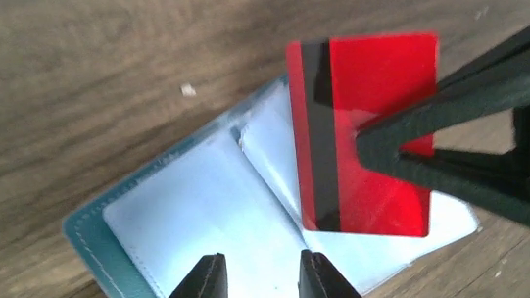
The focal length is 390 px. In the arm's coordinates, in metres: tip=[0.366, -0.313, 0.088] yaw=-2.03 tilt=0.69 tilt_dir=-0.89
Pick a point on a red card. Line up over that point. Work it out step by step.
Red card: at (348, 81)
Spot straight below the gripper: (208, 248)
Gap right in the picture ≈ 0.043 m
Gap up in the picture ≈ 0.062 m
Picture right, in the arm's axes = (cos(yaw), sin(yaw)) = (cos(-2.03), sin(-2.03)) = (-0.443, -0.896)
Picture up, in the arm's axes = (-sin(yaw), cos(yaw)) = (0.896, -0.443)
Move = gap right * picture right + gap up * picture up = 0.043 * (-0.443, -0.896) + 0.062 * (0.896, -0.443) = (0.037, -0.066) m
Goal = tip + move = (0.366, -0.313) + (0.037, -0.066) = (0.403, -0.379) m
Distance to move = sqrt(0.037^2 + (-0.066)^2) = 0.076 m
Lined up already (within 0.02 m)? 0.076 >= 0.02, so no
